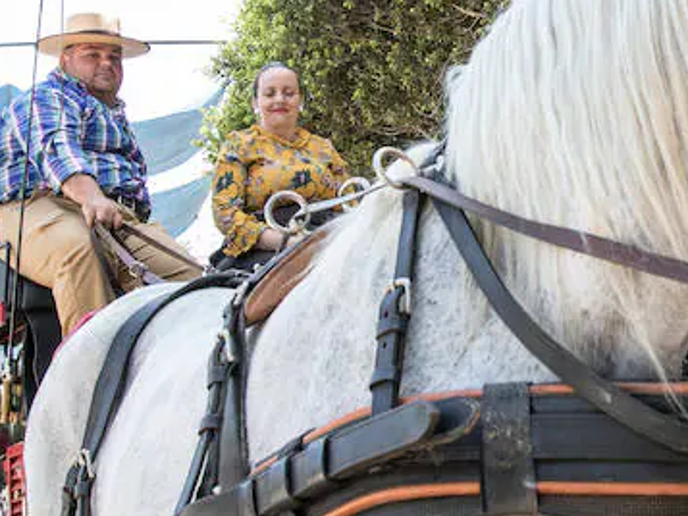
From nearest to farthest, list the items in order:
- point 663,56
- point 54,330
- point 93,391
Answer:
point 663,56
point 93,391
point 54,330

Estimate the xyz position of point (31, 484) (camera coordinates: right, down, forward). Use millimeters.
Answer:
(-896, 653, 3985)

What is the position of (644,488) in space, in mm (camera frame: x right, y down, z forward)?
(472, 364, 1988)

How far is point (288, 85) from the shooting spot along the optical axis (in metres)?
4.63

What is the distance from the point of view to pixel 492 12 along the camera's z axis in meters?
8.18

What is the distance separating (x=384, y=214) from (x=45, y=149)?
232 cm

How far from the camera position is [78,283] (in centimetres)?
453

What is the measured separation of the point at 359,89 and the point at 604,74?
7444mm

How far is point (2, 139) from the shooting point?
480 cm

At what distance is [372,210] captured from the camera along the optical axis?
2558 mm

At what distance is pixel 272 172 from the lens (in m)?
4.40

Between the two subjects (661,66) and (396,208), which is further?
(396,208)

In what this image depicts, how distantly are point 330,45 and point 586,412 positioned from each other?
771cm

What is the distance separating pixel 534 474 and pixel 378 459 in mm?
257

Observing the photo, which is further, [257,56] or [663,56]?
[257,56]

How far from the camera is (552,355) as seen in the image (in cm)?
204

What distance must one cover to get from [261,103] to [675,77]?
2819mm

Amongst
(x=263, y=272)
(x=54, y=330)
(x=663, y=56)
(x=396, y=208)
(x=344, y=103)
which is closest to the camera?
(x=663, y=56)

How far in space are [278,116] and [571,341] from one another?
263 cm

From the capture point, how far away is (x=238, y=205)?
174 inches

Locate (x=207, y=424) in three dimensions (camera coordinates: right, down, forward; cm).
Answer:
(-27, 34, 273)

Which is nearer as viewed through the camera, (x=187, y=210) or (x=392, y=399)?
(x=392, y=399)

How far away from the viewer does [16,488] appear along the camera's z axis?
4.48 m
